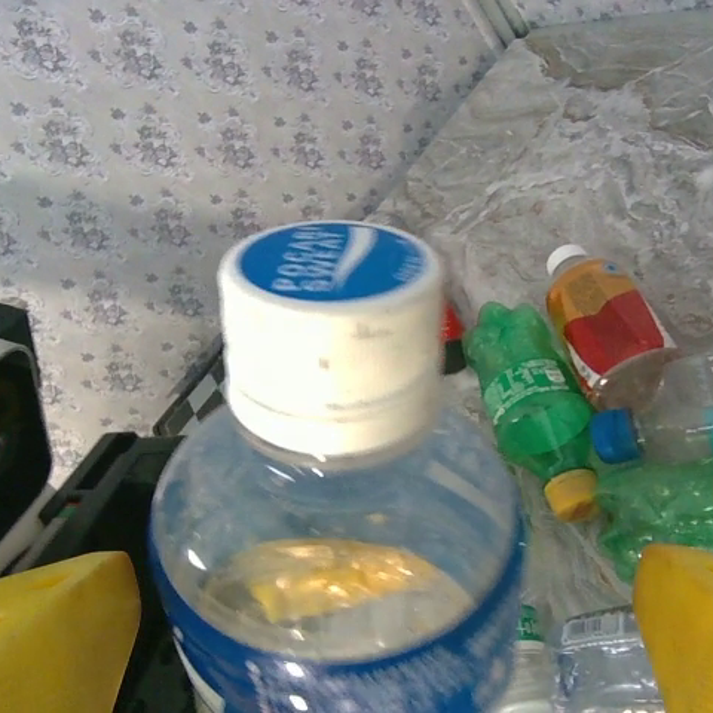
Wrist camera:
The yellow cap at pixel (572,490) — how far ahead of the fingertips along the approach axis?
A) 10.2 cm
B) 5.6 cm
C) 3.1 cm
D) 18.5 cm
D)
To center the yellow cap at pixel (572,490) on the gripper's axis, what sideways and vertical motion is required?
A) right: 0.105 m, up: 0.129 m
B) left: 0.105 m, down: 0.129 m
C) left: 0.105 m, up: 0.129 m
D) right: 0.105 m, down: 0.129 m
D)
